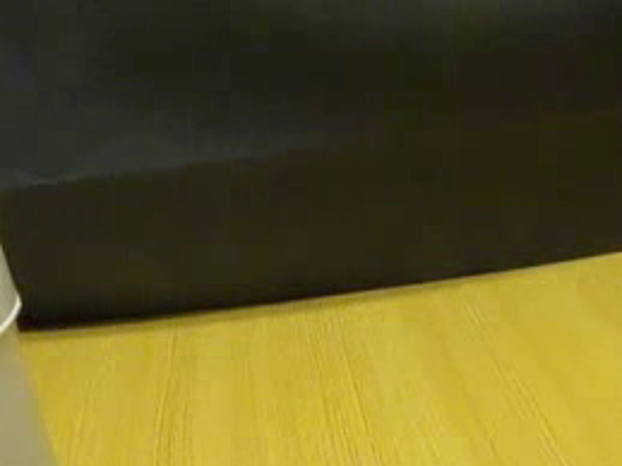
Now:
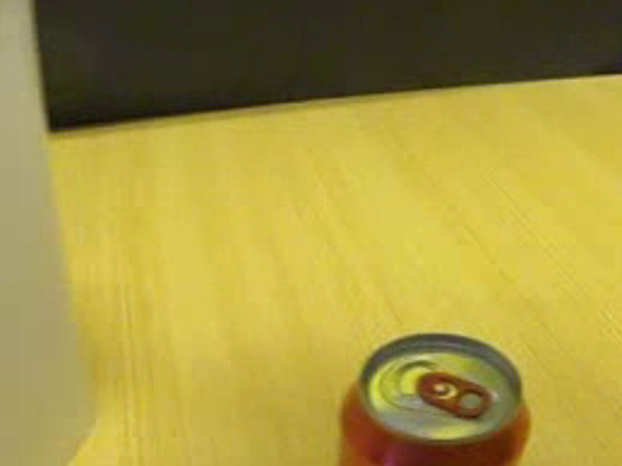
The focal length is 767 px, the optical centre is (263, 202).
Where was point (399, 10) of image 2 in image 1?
[446, 198]
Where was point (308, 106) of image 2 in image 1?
[358, 291]
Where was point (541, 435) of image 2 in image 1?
out of view
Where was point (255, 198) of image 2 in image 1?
[294, 406]
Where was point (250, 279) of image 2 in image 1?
out of view
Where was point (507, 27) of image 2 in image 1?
[560, 204]
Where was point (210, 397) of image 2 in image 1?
out of view
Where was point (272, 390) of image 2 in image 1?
out of view
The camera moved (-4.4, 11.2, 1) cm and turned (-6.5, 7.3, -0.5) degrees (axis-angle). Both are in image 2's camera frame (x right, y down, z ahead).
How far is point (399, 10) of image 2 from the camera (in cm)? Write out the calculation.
In image 1: (446, 198)
Lens distortion: too large to triangulate
Depth ≈ 64.0 cm
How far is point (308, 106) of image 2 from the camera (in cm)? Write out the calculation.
In image 1: (358, 291)
Lens distortion: too large to triangulate
Depth ≈ 69.2 cm
